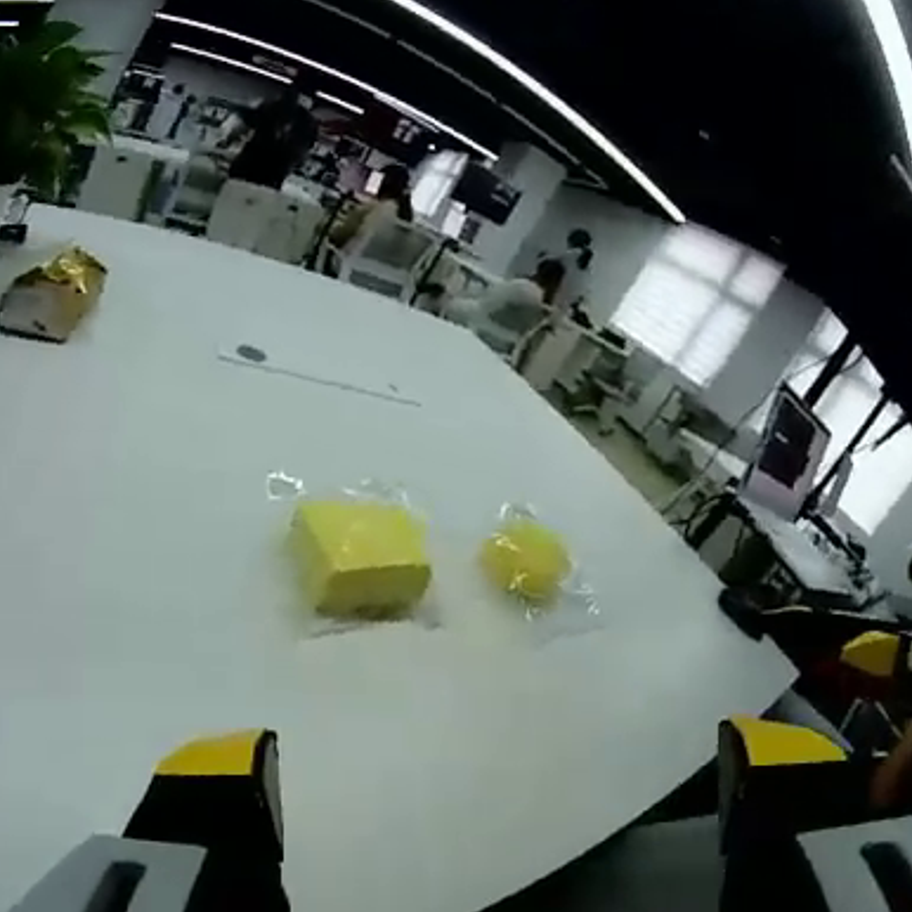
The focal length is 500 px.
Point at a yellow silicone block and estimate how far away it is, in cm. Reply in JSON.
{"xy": [357, 549], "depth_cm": 31.8}
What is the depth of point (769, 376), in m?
4.416
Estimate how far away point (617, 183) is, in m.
5.365
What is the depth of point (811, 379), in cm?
412.6
